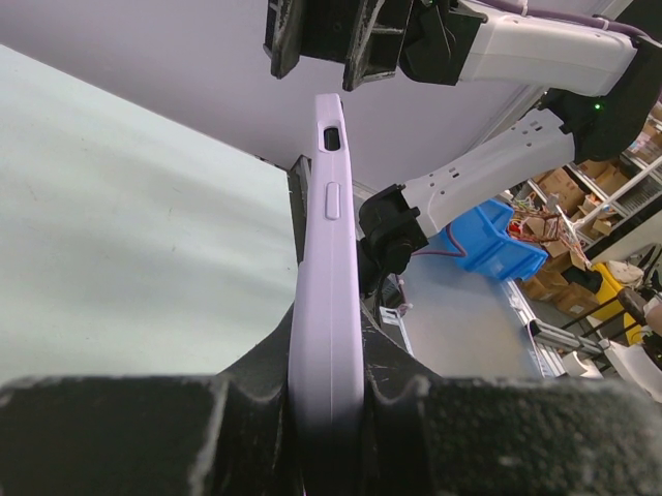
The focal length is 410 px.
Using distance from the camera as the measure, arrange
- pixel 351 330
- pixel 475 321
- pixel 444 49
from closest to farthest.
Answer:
pixel 351 330 → pixel 444 49 → pixel 475 321

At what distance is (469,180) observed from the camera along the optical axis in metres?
0.469

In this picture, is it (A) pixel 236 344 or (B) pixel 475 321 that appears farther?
(B) pixel 475 321

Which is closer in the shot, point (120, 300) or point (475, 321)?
point (120, 300)

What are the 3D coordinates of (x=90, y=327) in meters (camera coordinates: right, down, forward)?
(-0.205, 0.064, 0.336)

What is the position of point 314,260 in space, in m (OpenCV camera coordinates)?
(-0.004, 0.002, 0.085)

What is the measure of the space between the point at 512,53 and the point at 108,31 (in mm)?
571

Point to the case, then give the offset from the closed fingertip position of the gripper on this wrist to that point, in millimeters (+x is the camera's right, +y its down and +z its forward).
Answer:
(329,258), offset (1, -16, -64)

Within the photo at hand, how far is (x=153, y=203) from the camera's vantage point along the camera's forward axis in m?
0.479

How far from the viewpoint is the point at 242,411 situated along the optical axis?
3.5cm

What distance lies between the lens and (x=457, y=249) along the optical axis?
0.861 meters

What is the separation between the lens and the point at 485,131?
2.737ft

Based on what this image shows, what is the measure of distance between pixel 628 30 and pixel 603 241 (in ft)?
13.943

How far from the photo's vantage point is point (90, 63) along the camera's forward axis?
2.031 ft

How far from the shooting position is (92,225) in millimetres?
407

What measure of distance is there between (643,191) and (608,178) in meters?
0.320

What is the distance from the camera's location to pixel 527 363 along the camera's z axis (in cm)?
74.9

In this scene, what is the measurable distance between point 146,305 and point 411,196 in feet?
1.054
